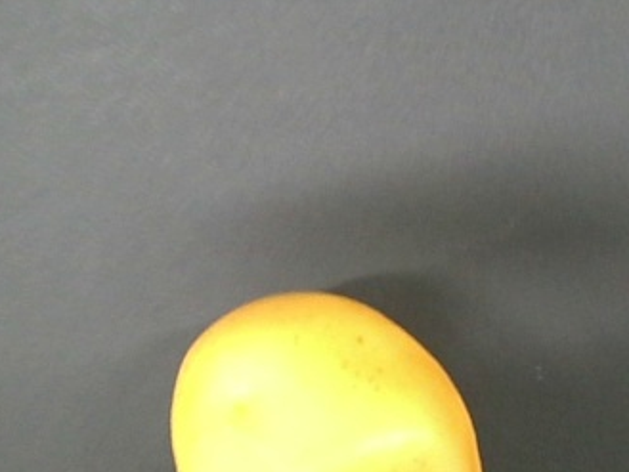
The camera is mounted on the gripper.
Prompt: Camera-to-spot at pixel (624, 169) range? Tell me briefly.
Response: The depth is 17.5 cm.

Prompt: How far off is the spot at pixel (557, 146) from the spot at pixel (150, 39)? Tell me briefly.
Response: approx 9.9 cm

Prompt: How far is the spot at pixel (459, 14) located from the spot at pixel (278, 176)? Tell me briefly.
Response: Best guess: 5.7 cm.

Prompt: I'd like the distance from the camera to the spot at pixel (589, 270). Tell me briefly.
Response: Around 17.8 cm.

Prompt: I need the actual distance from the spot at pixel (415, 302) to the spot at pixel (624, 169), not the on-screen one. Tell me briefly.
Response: Roughly 6.0 cm in a straight line.

